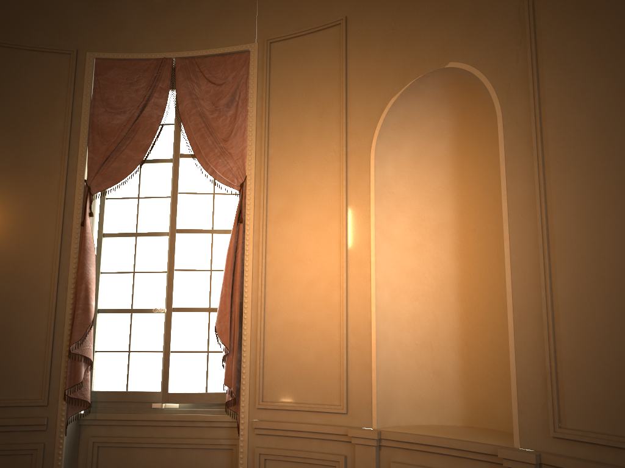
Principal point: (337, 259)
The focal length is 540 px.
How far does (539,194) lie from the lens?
2.79m

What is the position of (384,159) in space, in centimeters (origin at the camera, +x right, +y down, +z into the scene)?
(33, -68, 374)

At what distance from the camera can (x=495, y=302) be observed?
11.3 feet

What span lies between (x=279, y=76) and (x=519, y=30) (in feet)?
6.09

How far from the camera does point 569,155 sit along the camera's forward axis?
2690 mm

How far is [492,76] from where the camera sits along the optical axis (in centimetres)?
312

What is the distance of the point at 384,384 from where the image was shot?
348 centimetres

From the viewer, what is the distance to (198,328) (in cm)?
417

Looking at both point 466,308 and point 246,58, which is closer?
point 466,308

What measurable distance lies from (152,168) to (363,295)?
2181 mm

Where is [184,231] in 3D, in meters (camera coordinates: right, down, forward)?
(-1.21, -0.22, 4.27)

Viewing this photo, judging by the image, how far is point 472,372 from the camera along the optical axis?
3513mm

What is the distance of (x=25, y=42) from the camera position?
4333mm

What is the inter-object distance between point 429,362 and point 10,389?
302 cm

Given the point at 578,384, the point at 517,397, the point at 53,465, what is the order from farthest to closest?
the point at 53,465
the point at 517,397
the point at 578,384

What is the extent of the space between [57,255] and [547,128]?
3.53m

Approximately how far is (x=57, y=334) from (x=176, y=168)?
155cm

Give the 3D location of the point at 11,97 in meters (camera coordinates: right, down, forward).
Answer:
(-2.55, -1.27, 4.24)

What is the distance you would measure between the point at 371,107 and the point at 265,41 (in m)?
1.14

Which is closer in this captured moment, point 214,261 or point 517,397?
point 517,397

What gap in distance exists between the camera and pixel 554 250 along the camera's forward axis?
271 cm

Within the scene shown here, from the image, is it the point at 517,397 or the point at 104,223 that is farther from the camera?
the point at 104,223

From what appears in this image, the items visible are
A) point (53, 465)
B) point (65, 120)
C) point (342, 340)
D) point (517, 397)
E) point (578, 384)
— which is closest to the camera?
point (578, 384)
